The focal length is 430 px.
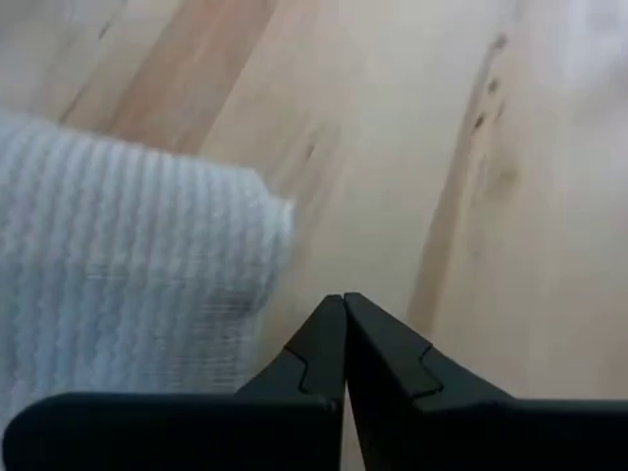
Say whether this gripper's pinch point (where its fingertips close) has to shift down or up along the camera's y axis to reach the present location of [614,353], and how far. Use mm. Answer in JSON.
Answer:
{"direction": "down", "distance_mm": 23}

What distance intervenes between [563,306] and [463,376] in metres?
0.11

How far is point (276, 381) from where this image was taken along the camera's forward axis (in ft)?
0.20

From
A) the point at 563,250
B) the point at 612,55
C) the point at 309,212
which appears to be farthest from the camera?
the point at 612,55

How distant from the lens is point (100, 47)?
0.14 m

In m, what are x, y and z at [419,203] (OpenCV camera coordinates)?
(0.037, -0.011, 0.152)

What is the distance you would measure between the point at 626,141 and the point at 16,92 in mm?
243

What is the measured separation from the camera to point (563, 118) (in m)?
0.19

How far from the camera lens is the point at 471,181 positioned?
0.533 ft

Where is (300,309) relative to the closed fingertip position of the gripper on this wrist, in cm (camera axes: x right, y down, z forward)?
(-1.1, 0.2, 1.7)

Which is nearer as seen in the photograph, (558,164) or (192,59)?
(192,59)

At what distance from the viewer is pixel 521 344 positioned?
0.14m

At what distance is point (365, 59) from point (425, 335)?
4.21 inches

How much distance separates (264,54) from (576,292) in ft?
0.47

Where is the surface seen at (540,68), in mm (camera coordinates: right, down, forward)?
(104, -76, 197)

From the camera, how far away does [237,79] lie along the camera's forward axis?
14.7 cm

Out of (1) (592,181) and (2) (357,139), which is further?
(1) (592,181)

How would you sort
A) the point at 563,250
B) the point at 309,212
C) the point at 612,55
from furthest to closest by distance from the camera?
the point at 612,55
the point at 563,250
the point at 309,212

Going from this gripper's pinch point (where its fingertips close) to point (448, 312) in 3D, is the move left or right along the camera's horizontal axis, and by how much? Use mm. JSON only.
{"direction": "right", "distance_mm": 38}

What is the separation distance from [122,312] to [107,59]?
8.6 cm

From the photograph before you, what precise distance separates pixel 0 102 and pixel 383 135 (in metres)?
0.12

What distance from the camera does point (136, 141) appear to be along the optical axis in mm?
128

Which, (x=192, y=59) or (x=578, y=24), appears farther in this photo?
(x=578, y=24)

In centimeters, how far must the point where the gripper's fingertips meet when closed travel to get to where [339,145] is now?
6.5

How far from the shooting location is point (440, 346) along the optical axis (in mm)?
136

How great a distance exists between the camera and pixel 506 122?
179 mm

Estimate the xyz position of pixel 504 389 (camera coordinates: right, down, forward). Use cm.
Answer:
(6.1, 5.0, 13.8)
